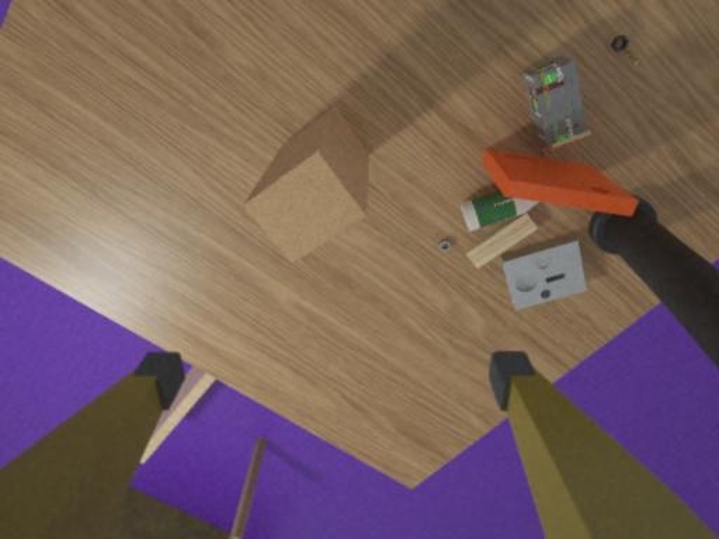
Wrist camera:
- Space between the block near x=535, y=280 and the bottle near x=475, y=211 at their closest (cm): 7cm
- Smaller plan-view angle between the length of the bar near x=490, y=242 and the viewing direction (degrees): 47 degrees
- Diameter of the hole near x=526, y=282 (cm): 3cm
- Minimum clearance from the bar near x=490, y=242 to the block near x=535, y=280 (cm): 1cm
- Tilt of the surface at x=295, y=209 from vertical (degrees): 90 degrees
